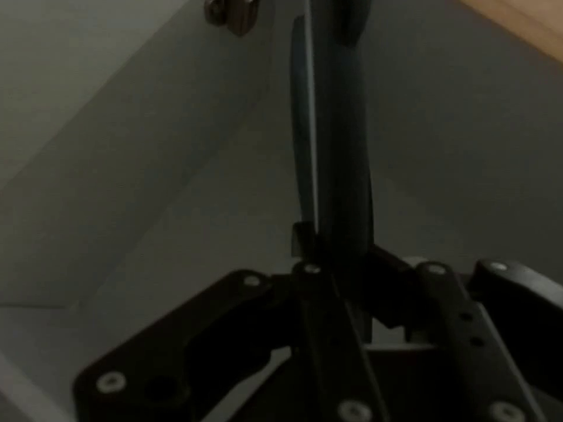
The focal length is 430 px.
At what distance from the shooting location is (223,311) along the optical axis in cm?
10.7

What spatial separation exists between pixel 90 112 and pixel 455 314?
24.6 cm

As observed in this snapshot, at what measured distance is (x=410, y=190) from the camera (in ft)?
1.623

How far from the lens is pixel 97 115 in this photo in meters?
0.273

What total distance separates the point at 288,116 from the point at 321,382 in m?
0.490

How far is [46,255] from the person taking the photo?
1.086 feet

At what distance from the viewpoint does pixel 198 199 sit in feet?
1.670

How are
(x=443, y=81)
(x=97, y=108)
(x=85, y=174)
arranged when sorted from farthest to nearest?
(x=443, y=81) > (x=85, y=174) > (x=97, y=108)

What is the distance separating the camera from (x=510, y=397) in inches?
3.00

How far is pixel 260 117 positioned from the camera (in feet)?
1.773

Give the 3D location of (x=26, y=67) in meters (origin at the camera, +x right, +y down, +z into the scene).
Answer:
(-0.127, -0.072, 0.206)

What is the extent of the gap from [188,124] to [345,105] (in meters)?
0.297

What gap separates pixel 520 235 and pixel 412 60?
216mm

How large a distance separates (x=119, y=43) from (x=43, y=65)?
51 millimetres

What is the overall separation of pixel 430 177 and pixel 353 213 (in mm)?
341

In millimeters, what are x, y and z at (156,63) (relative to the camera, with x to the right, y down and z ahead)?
(-87, -103, 293)

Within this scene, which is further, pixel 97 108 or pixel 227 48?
pixel 227 48

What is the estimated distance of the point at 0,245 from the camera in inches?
10.78

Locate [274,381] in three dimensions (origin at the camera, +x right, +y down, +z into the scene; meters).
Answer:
(-0.002, 0.035, 0.089)

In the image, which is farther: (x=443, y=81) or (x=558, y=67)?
(x=443, y=81)

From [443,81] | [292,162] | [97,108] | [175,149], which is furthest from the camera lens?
[292,162]

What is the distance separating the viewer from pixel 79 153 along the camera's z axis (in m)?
0.284

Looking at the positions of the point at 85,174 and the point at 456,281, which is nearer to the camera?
the point at 456,281
